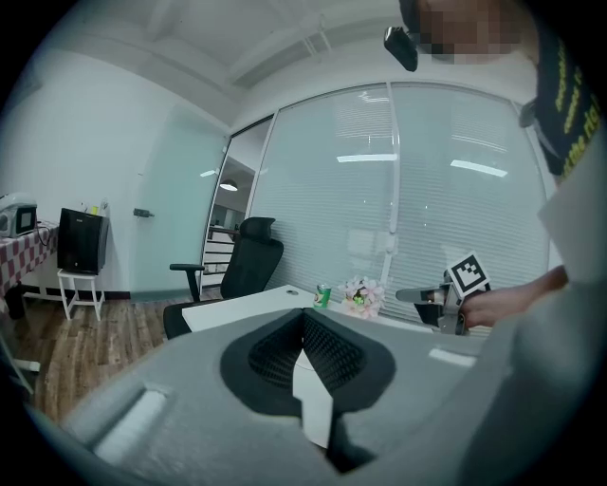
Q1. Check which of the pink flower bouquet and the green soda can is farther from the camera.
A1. the green soda can

